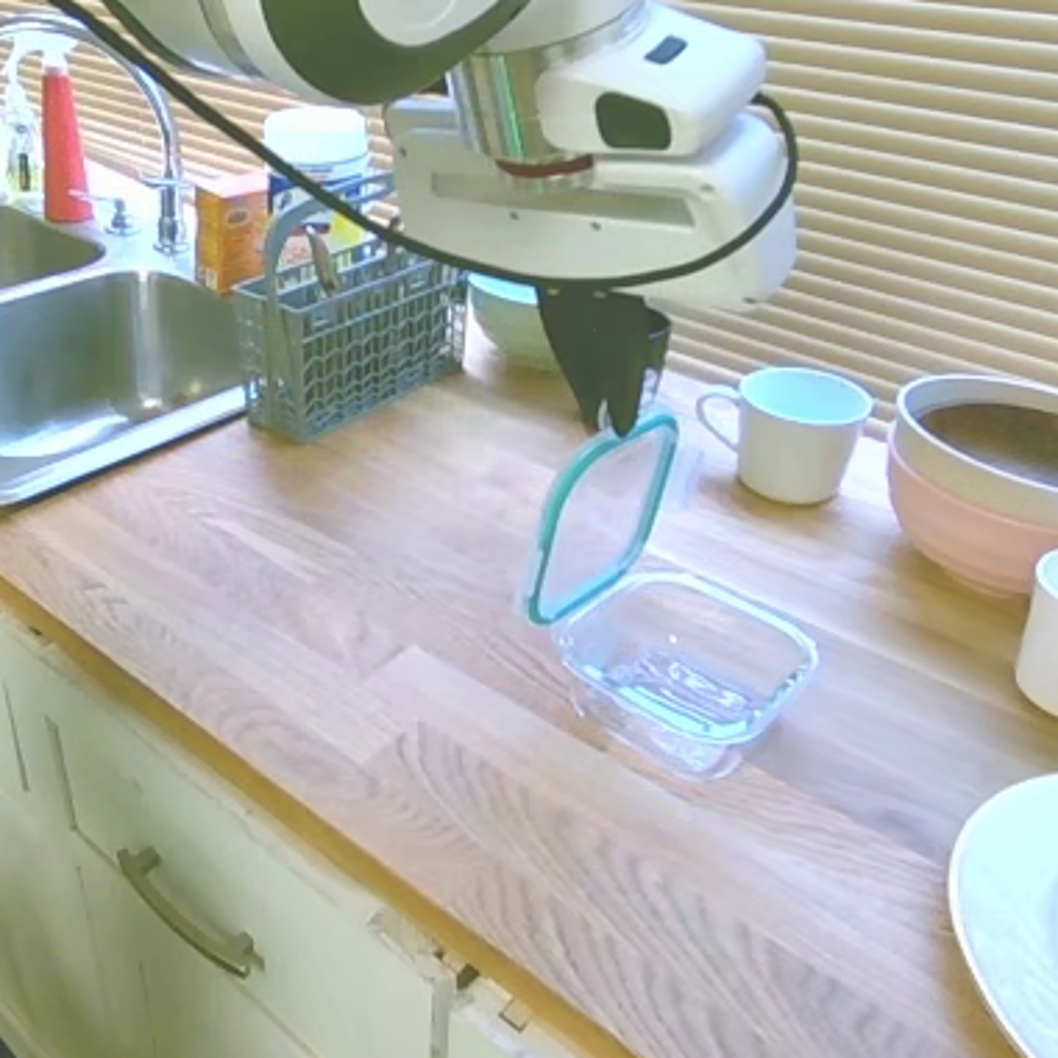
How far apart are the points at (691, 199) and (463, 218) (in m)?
0.12
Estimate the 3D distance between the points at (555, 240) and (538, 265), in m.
0.02
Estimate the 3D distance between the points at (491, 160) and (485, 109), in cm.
5.3
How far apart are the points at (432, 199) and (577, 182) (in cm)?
8.7
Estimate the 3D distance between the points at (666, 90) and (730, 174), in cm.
4.1
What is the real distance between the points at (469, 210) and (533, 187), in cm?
4.2
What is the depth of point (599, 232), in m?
0.49
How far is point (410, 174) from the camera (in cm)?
53.9
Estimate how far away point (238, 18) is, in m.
0.37
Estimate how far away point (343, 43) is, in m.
0.36
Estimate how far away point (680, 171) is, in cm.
43.2
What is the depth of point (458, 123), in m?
0.50
